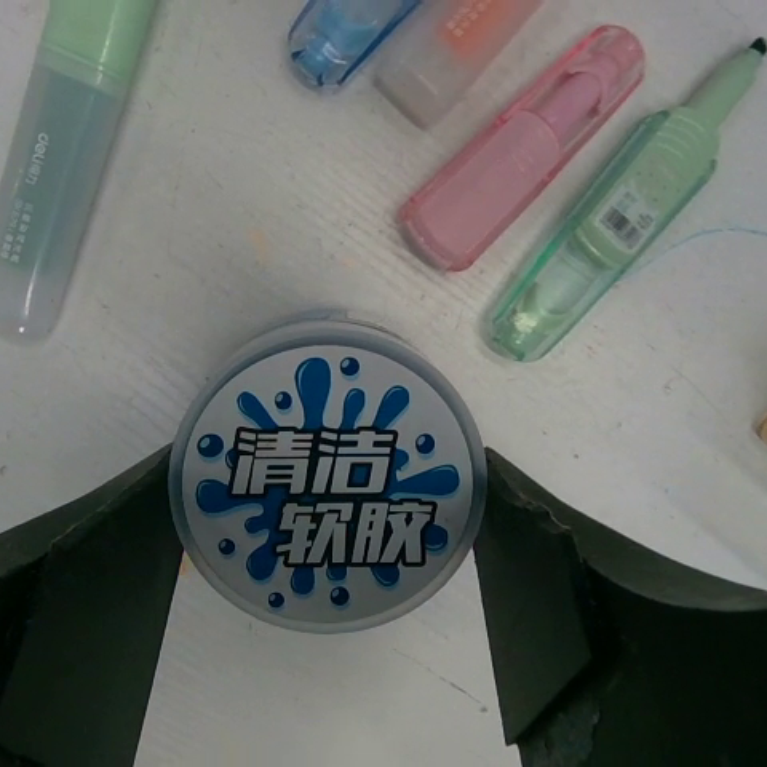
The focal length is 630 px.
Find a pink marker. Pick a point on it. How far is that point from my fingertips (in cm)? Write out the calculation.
Where the fingertips would meet: at (331, 462), depth ≈ 14.9 cm
Pink marker: at (459, 214), depth ≈ 18.1 cm
Forward = object depth - fingertip depth = 18.1 - 14.9 = 3.2 cm
Right of the fingertips ≈ 3.5 cm
Down from the fingertips ≈ -6.8 cm
Total distance = √(forward² + right² + down²) = √(3.2² + 3.5² + (-6.8)²) = 8.3 cm
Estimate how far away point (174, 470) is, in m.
0.125
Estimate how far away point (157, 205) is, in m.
0.186
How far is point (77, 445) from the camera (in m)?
0.198
